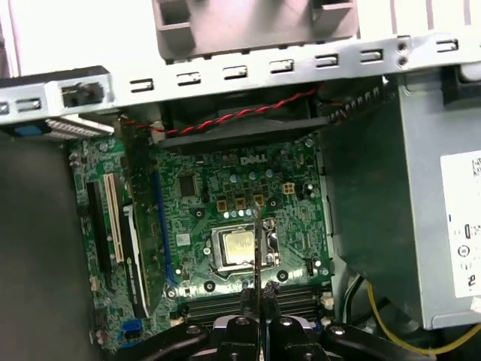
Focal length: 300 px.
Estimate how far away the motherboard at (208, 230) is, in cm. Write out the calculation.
Actual size ≈ 24.3 cm
Opposite edges: (84, 246), (323, 216)
Size in the image = √((323 − 84)² + (246 − 216)²) = 241 px
Distance from the camera = focal length × actual size ÷ size in the image = 300 × 24.3 ÷ 241 = 30.2 cm
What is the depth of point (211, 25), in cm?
29.9
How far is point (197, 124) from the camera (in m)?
0.157
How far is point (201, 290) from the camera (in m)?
0.303
